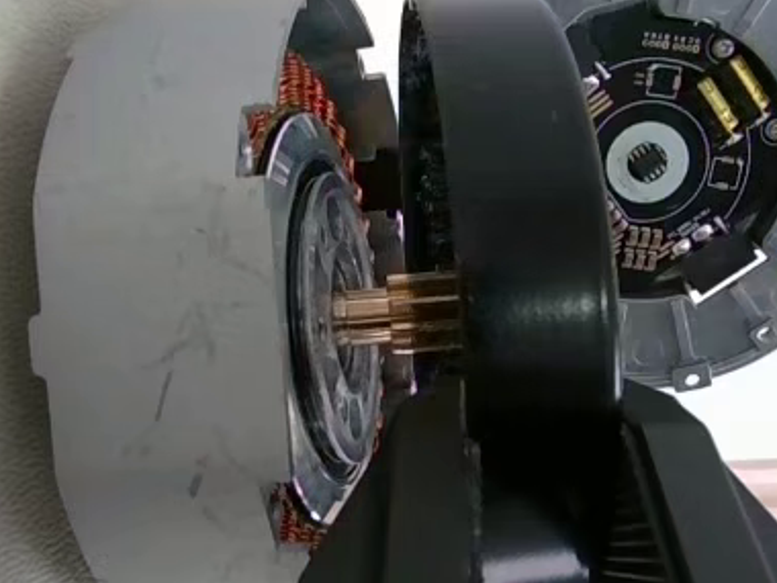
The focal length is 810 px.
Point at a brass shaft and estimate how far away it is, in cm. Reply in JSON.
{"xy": [409, 318], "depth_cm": 10.5}
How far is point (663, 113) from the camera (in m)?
0.143
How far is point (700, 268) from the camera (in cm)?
14.4
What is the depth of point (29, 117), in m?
0.089
